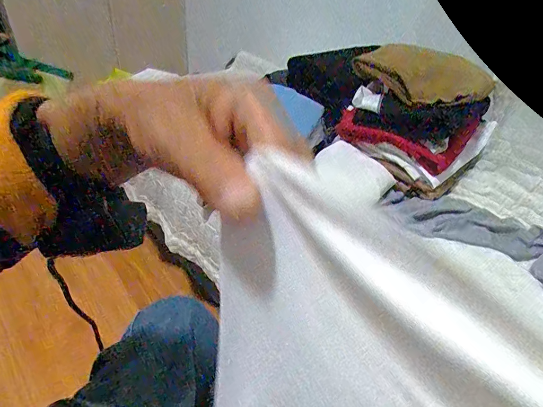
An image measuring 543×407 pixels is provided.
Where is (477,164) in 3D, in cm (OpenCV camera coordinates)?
(41.5, -7.9, 74.6)

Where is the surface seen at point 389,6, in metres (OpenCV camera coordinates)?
(0.255, -0.427, 0.801)

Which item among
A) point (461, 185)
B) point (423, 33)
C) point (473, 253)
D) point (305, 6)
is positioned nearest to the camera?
point (473, 253)

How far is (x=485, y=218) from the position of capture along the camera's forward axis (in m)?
0.666

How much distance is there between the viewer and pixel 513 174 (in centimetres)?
72.2

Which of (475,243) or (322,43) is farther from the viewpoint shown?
(322,43)

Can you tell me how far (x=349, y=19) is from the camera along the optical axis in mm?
777

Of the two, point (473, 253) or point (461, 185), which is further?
point (461, 185)

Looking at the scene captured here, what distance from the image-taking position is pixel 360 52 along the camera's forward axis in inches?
30.26

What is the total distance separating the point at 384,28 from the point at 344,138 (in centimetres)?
27.2

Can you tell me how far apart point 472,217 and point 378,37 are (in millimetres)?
454

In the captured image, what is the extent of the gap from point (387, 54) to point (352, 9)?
0.438 feet

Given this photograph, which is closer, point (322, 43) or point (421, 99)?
point (421, 99)

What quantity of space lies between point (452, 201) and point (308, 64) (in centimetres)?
40.3

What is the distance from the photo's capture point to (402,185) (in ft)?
2.475

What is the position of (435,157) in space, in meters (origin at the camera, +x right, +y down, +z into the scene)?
(0.315, -0.088, 0.712)

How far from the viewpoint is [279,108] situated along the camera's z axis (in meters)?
0.794

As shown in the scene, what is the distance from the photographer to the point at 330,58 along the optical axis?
788 millimetres

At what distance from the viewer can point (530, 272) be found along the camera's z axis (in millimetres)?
600

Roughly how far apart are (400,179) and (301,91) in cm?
27.7

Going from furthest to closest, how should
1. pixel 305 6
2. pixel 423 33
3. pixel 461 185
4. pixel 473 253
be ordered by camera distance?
pixel 423 33 → pixel 461 185 → pixel 305 6 → pixel 473 253

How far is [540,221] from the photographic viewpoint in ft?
2.264

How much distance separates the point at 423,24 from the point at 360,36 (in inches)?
6.66
